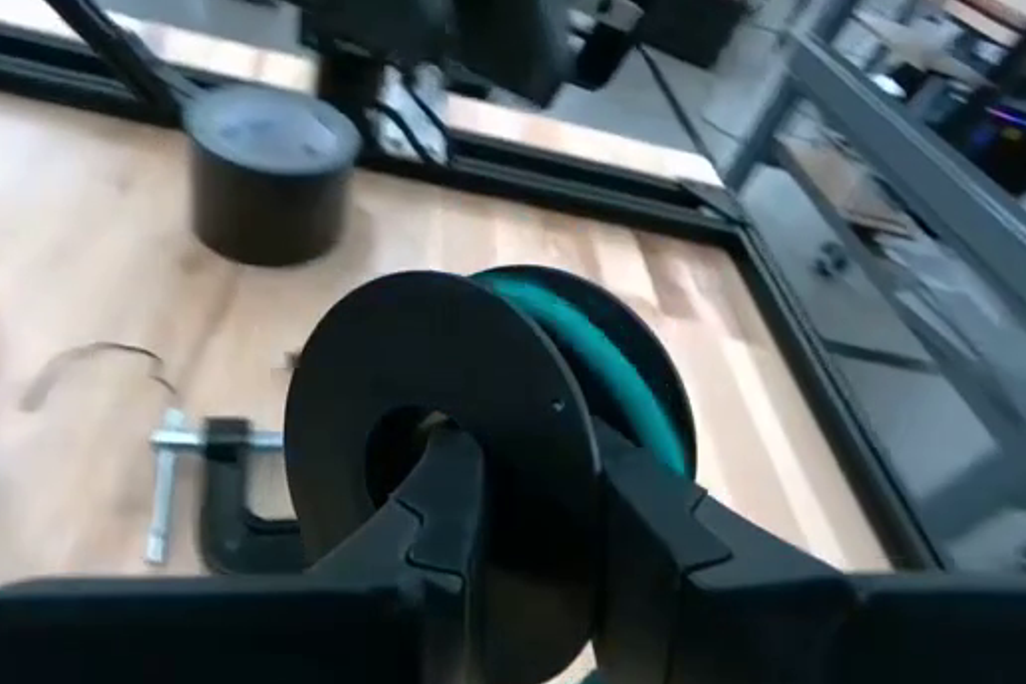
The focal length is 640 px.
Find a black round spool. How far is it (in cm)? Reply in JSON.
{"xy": [273, 138], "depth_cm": 39.8}
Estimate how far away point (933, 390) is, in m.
1.989
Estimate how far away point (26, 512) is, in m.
0.273
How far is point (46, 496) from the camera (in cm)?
28.0
